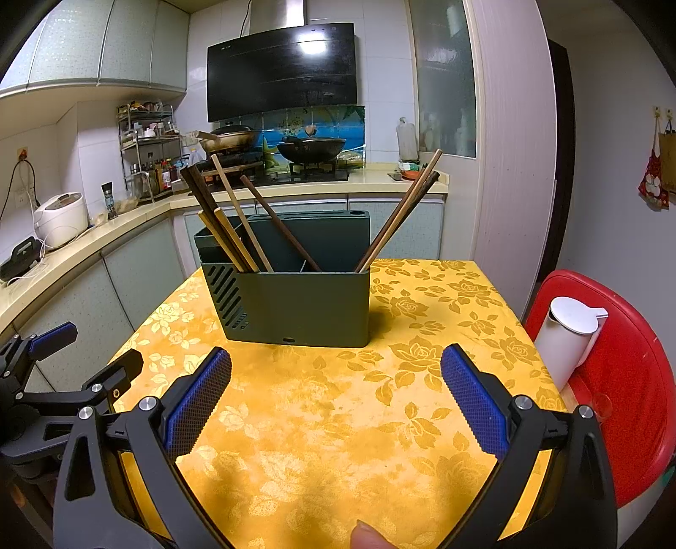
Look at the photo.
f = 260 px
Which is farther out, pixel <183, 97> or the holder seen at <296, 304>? Pixel <183, 97>.
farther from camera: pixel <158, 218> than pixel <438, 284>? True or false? True.
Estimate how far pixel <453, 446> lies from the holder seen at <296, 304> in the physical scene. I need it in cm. 24.0 centimeters.
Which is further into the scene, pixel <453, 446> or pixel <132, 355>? Pixel <453, 446>.
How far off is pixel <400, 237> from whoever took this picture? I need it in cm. 102.3 centimeters.
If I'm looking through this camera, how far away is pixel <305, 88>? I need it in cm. 109.3 centimeters.
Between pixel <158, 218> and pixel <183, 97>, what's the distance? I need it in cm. 98.1 centimeters.
